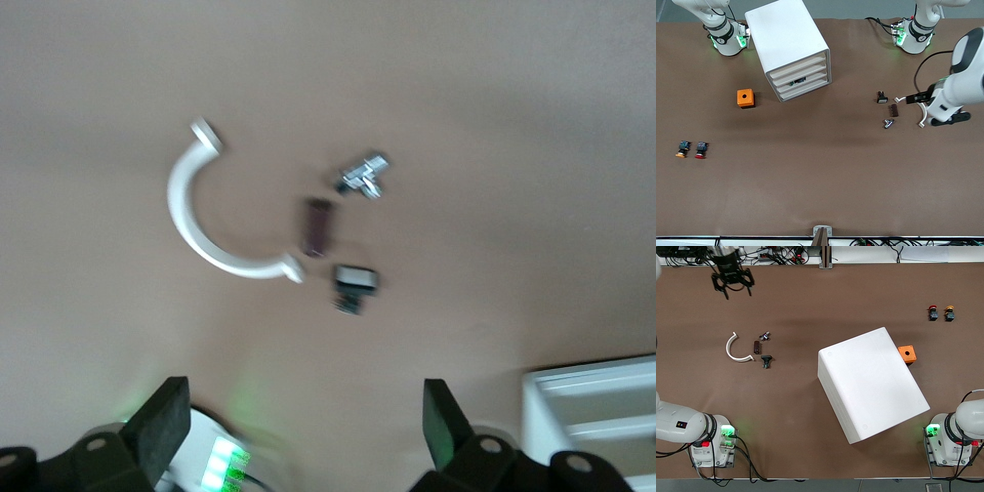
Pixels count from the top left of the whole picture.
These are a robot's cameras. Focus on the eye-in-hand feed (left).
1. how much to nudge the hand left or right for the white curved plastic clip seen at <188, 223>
0.151 metres to the left to line up with the white curved plastic clip seen at <188, 223>.
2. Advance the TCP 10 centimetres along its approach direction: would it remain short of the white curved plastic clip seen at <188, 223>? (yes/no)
Yes.
